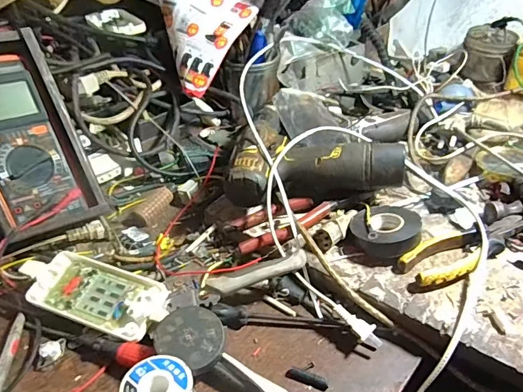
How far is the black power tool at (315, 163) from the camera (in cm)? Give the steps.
Opposite edges: (225, 176), (405, 157)
True size parallel to the image plane ~ 22.0 cm
Size in the image = sqrt((405 - 225)**2 + (176 - 157)**2) = 181 px
Focal length ~ 430 px
Distance from the camera = focal length * true size / size in the image = 430 * 22.0 / 181 = 52.3 cm
